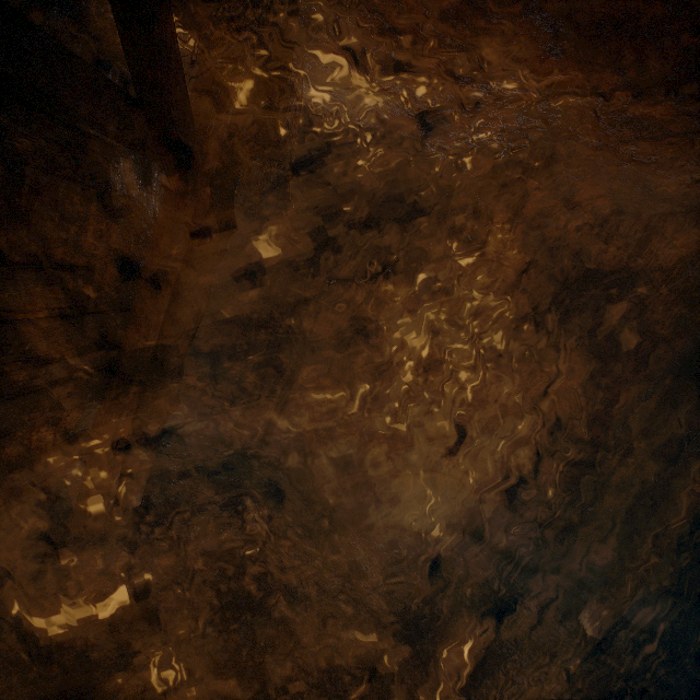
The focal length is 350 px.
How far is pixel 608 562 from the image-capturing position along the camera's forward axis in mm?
5074

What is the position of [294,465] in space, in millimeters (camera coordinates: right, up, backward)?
(-760, -1588, -4816)

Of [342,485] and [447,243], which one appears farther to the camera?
[342,485]

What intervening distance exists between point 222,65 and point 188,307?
1693 millimetres

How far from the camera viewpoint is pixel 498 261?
3.84 metres

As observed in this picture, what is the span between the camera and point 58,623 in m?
2.38

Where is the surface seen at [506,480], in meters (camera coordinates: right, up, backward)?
(2.24, -1.86, -4.98)

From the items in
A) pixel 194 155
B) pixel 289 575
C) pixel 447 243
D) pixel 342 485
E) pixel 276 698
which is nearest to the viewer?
pixel 194 155

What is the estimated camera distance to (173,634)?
2.52 m

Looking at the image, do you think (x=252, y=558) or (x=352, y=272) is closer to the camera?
(x=252, y=558)

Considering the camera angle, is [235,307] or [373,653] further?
[235,307]

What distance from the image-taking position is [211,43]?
6.75ft

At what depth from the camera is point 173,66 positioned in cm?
161

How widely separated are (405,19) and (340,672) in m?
4.58

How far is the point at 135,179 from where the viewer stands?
266 cm

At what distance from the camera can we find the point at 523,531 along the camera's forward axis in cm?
510

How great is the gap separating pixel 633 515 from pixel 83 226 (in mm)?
6928

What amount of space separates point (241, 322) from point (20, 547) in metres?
2.93

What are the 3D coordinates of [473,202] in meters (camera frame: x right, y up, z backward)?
(1.28, 1.53, -3.64)

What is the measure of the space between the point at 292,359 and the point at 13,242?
317cm

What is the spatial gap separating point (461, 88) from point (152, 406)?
141 inches

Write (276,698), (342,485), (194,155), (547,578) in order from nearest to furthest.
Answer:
(194,155)
(276,698)
(342,485)
(547,578)

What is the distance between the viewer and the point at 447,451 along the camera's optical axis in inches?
188
